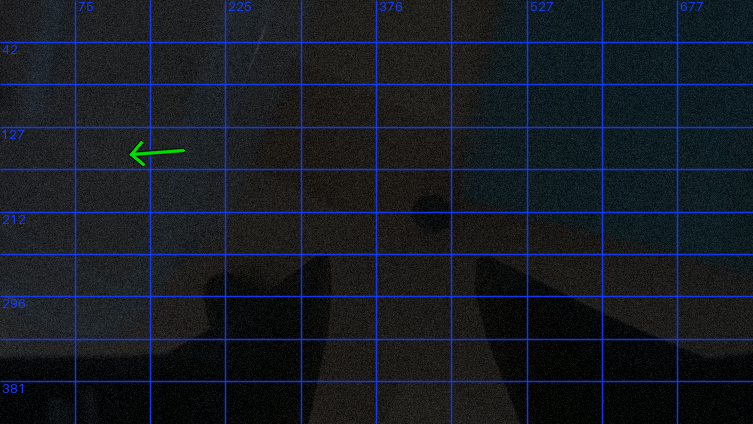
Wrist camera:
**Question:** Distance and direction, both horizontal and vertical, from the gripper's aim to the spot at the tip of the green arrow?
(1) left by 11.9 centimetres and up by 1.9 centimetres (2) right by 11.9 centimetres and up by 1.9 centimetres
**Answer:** 1

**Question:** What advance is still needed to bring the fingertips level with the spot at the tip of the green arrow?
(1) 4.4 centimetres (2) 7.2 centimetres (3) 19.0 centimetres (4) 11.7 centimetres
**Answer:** 2

